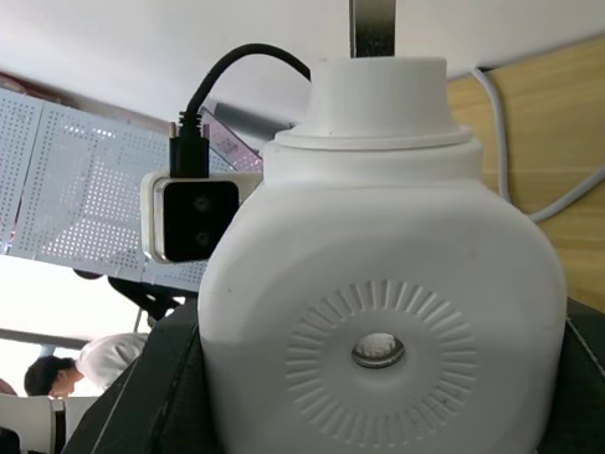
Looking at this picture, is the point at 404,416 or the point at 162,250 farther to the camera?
the point at 162,250

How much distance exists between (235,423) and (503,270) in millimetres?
47

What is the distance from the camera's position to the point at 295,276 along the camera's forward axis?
7.1 centimetres

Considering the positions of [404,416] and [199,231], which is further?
[199,231]

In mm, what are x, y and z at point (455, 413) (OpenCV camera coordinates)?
(25, 31, 76)

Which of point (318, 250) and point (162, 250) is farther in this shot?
point (162, 250)

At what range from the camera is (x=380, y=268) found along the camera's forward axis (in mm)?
70

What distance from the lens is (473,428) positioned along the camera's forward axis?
7.6cm

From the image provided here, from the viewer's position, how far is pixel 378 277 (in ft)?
0.231

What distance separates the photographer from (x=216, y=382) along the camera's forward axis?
74 millimetres

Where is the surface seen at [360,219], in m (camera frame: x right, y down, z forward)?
(0.008, -0.001, 0.069)

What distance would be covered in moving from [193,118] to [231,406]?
0.687 feet

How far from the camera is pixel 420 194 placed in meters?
0.069

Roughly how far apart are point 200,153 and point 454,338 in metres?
0.210

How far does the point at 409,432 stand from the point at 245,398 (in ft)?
0.091

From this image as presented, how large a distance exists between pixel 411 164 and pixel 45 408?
342 millimetres

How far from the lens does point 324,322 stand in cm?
7.3

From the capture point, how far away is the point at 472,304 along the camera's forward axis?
6.9 cm

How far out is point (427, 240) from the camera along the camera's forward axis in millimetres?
68

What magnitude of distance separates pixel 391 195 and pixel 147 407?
44 mm

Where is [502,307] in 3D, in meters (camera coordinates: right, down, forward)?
(0.029, 0.012, 0.069)
